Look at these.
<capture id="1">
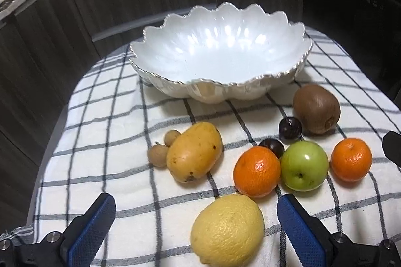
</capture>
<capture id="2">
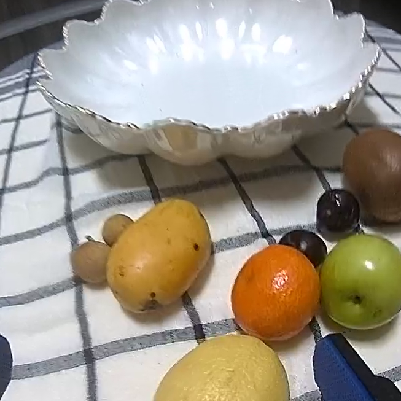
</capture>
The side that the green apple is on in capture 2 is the right.
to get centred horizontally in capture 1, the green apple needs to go left.
